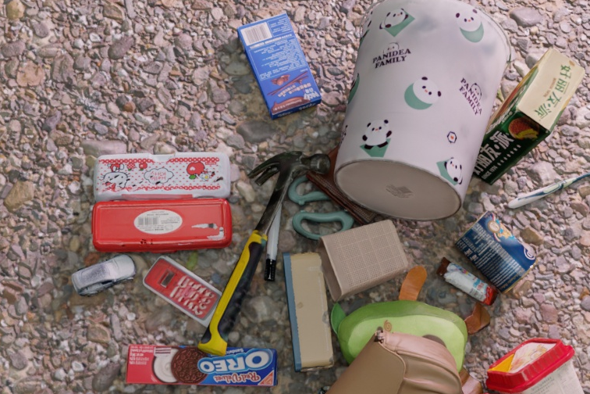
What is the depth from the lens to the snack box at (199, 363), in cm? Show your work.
Opposite edges: (127, 363), (276, 367)
True size across the line of sight ≈ 21.1 cm
Size in the image = √((276 - 127)² + (367 - 363)²) = 149 px
Focal length ≈ 720 px
Depth = focal length × true size / size in the image = 720 × 21.1 / 149 = 102.0 cm
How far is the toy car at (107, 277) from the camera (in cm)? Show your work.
Opposite edges: (73, 287), (134, 263)
True size across the line of sight ≈ 9.4 cm
Size in the image = √((134 - 73)² + (287 - 263)²) = 66 px
Depth = focal length × true size / size in the image = 720 × 9.4 / 66 = 102.5 cm
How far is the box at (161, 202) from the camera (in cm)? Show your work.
Opposite edges: (92, 210), (231, 211)
True size across the line of sight ≈ 20.6 cm
Size in the image = √((231 - 92)² + (211 - 210)²) = 139 px
Depth = focal length × true size / size in the image = 720 × 20.6 / 139 = 106.7 cm
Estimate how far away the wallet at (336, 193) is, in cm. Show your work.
Opposite edges: (330, 150), (374, 221)
True size across the line of sight ≈ 12.8 cm
Size in the image = √((374 - 330)² + (221 - 150)²) = 84 px
Depth = focal length × true size / size in the image = 720 × 12.8 / 84 = 109.7 cm
